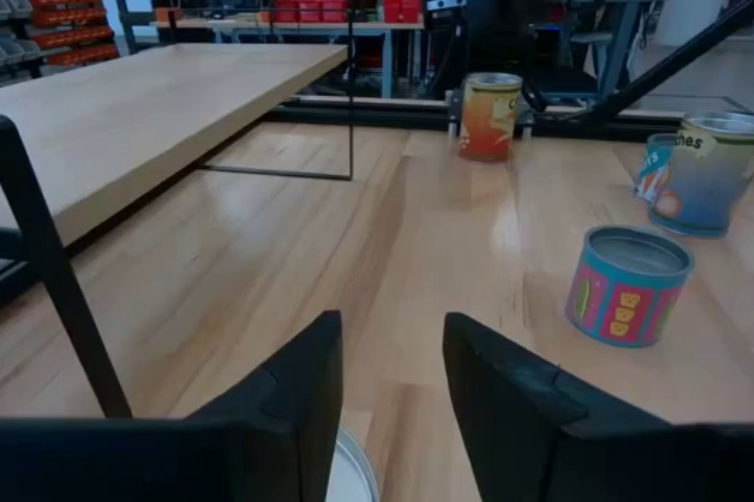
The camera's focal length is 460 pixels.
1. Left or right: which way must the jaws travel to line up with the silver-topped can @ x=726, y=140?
Hmm, right.
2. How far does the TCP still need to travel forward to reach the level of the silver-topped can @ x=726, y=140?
Roughly 29.3 cm ahead of the tips.
